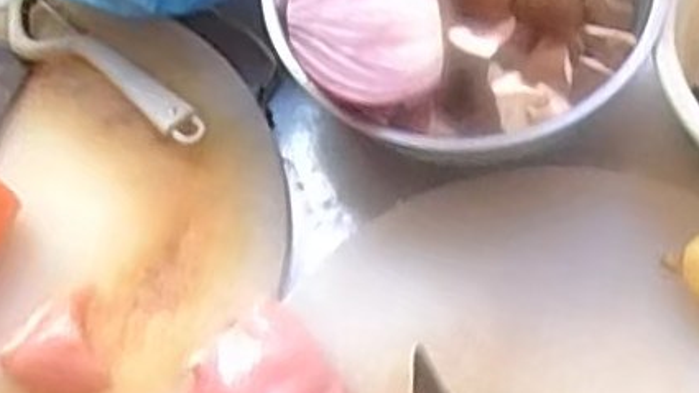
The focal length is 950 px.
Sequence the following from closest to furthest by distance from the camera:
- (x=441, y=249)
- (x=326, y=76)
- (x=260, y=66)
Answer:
(x=326, y=76), (x=441, y=249), (x=260, y=66)

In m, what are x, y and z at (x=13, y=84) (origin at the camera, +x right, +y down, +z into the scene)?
(-0.213, -0.072, 0.647)

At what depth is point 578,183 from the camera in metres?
0.565

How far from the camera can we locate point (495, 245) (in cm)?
55.4

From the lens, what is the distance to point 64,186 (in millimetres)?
604

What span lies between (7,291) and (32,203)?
6.1cm

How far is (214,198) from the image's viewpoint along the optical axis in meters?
0.587

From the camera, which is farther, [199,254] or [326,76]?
[199,254]

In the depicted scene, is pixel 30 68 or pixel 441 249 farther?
pixel 30 68

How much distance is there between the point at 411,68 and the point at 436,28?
2.8 centimetres

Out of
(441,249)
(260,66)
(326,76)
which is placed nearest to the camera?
(326,76)

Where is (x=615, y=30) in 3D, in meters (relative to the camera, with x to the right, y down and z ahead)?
(0.160, -0.100, 0.552)

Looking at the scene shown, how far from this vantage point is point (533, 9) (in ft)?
1.899

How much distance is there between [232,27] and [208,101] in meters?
0.058

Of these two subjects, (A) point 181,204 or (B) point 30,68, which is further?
(B) point 30,68

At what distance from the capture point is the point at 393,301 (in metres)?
0.538

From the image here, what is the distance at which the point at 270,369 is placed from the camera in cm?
52.9

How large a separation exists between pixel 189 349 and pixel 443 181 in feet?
0.585

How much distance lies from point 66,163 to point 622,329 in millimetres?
351

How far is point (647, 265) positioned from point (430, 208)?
0.441 feet

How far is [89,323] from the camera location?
1.816 feet

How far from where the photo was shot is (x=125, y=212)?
0.584 metres

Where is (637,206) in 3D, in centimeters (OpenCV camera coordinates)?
(17.2, 0.6, 54.7)
